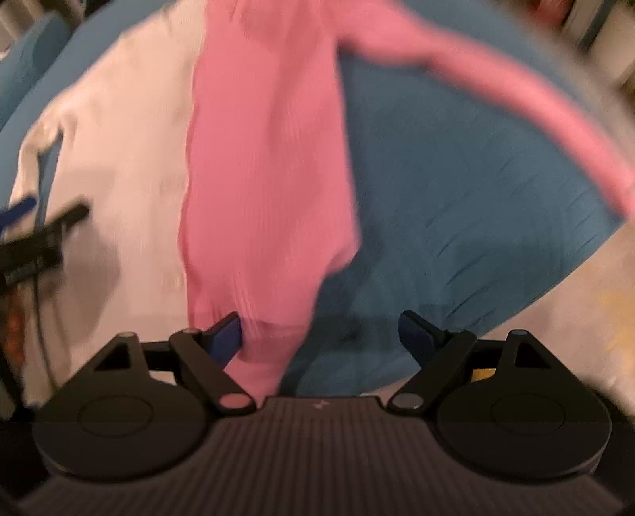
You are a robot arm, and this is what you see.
Which is the more distant of pixel (423, 395) and pixel (163, 219)?
pixel (163, 219)

For this image, determine the depth of pixel (109, 261).
214 mm

Need to know the nearer one: pixel (433, 393) or pixel (112, 280).
pixel (433, 393)

How much distance lies between pixel (112, 280) and pixel (433, 393), point to point?
259 mm

What depth does the camera see pixel (187, 121) at?
258 mm

